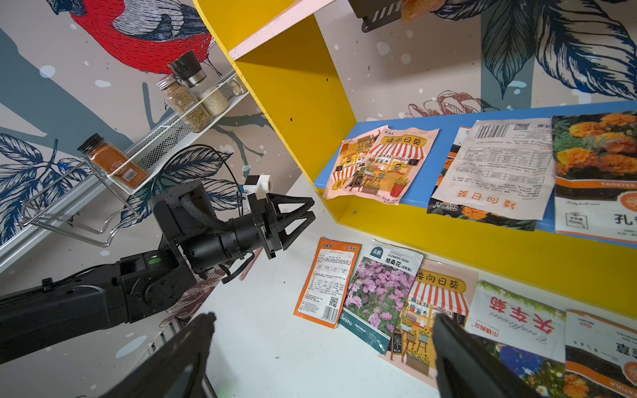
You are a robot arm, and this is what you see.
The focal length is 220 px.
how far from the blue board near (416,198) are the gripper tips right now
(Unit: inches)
11.1
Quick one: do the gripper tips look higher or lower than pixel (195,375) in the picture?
higher
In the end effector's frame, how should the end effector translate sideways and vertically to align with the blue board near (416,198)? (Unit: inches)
5.6 right / 2.5 down
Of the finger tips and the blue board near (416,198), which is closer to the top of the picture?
the blue board near (416,198)
